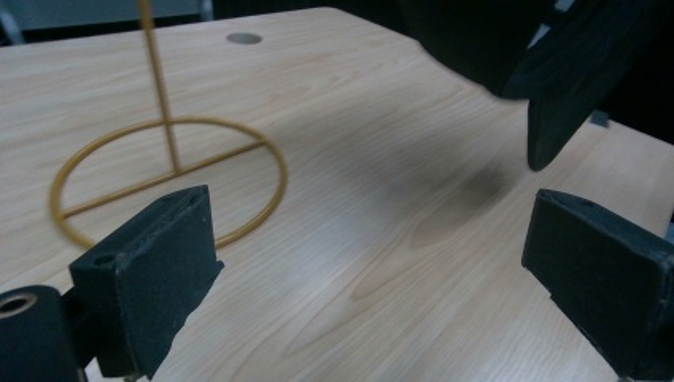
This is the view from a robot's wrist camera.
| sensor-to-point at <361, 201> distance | 26.3 cm. |
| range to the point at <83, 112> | 31.0 cm. |
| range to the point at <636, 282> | 6.5 cm. |
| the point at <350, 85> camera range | 41.5 cm. |
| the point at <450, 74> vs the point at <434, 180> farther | The point at <450, 74>. |
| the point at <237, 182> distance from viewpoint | 26.2 cm. |
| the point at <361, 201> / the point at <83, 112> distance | 26.5 cm. |
